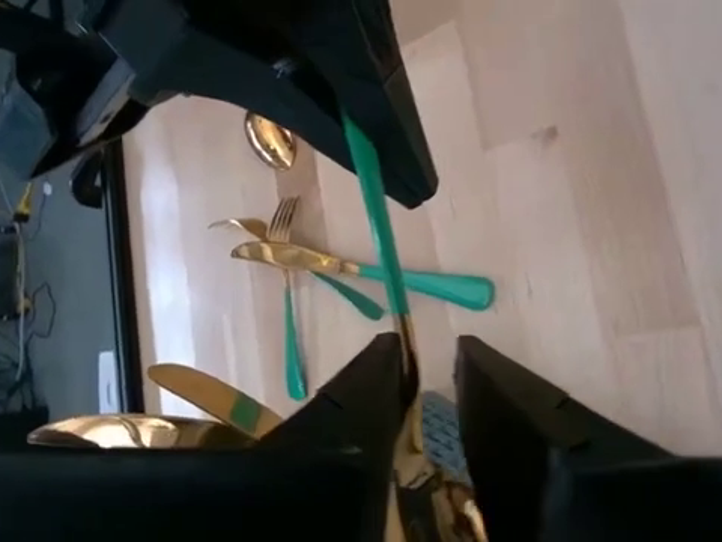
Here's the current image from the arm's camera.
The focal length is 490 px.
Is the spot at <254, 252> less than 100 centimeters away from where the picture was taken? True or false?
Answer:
True
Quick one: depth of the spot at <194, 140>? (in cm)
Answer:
50.2 centimeters
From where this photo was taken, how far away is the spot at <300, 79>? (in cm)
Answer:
12.3 centimeters
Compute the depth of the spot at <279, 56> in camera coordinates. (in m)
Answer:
0.122 meters
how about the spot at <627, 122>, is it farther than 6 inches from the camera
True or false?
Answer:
True
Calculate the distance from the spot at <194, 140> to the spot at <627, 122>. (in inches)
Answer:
15.7 inches
